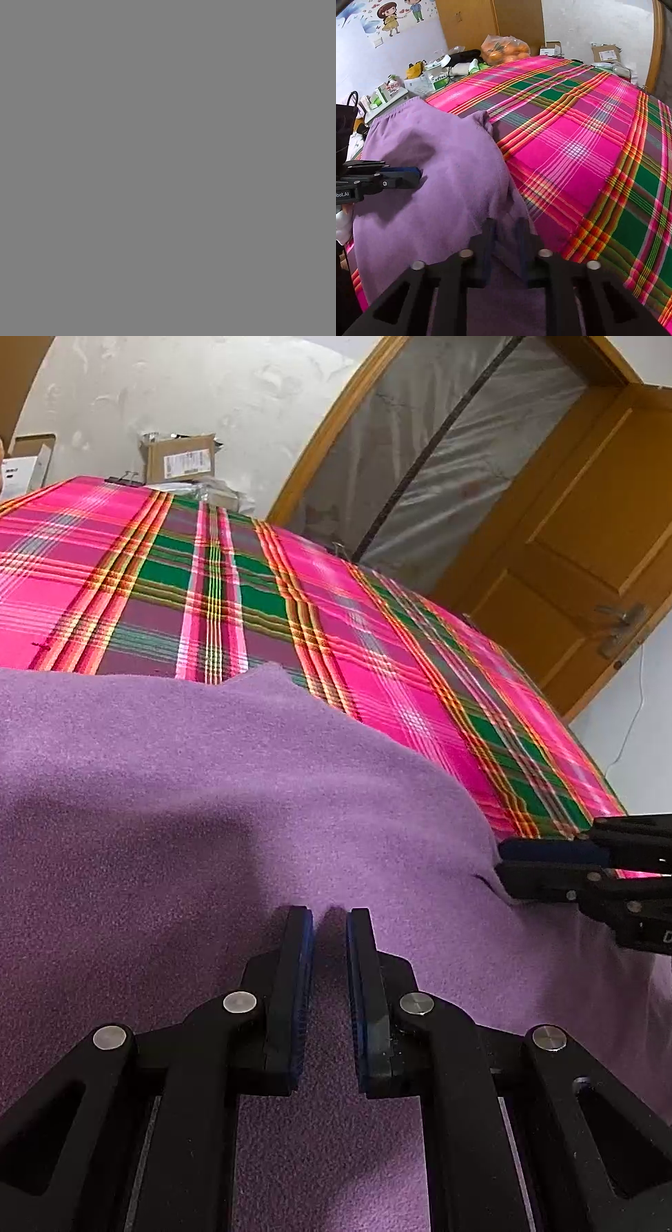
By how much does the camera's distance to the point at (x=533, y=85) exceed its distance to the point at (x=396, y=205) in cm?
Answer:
14.8 cm
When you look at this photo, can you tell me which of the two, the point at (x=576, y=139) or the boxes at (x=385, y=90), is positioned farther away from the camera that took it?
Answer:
the boxes at (x=385, y=90)
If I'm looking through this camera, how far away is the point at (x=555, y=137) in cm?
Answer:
18.7 cm
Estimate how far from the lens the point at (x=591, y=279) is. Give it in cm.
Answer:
5.0 cm
